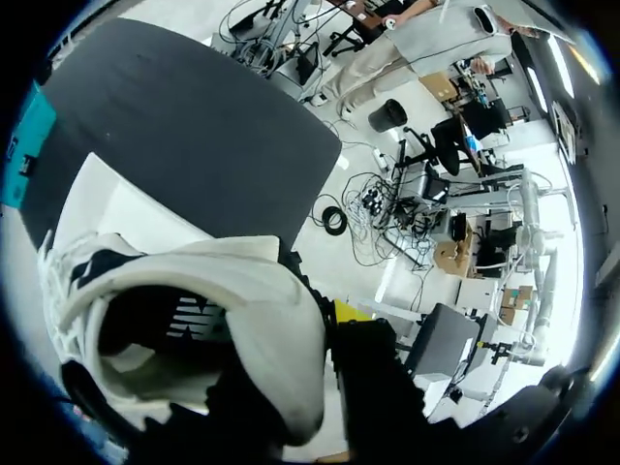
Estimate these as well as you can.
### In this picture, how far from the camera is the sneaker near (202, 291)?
The range from the camera to the sneaker near (202, 291) is 0.072 m.

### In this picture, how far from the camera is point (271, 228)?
The range from the camera to point (271, 228) is 0.421 m.

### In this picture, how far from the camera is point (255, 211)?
The range from the camera to point (255, 211) is 0.407 m.

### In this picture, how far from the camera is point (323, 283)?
The range from the camera to point (323, 283) is 1.364 m.

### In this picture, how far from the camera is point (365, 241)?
The range from the camera to point (365, 241) is 1.558 m.

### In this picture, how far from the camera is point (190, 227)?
The range from the camera to point (190, 227) is 0.338 m.

